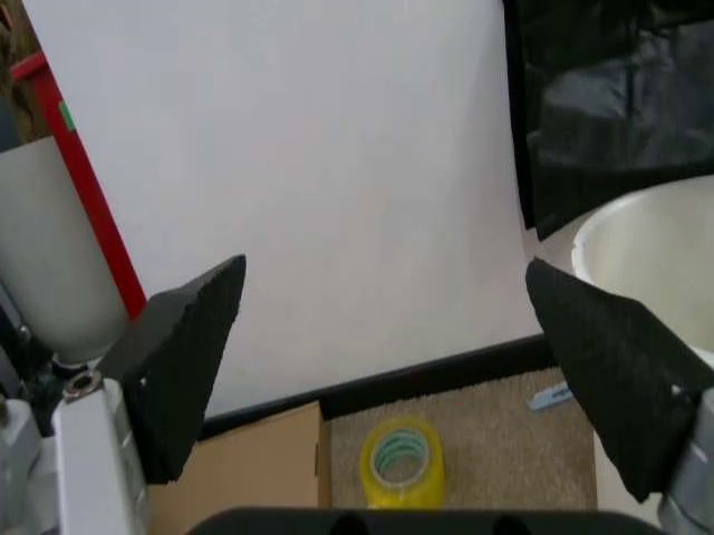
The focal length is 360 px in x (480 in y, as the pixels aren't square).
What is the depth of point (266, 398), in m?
0.678
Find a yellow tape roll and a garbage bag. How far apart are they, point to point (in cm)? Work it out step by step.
Yellow tape roll: at (395, 439), depth ≈ 56.0 cm
Garbage bag: at (610, 77), depth ≈ 45.1 cm
Difference in the image plane ≈ 46.2 cm
Depth difference = 56.0 - 45.1 = 10.9 cm
Total distance = √(difference in the image plane² + depth difference²) = √(46.2² + 10.9²) = 47.5 cm
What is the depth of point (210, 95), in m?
0.501
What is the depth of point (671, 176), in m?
0.487
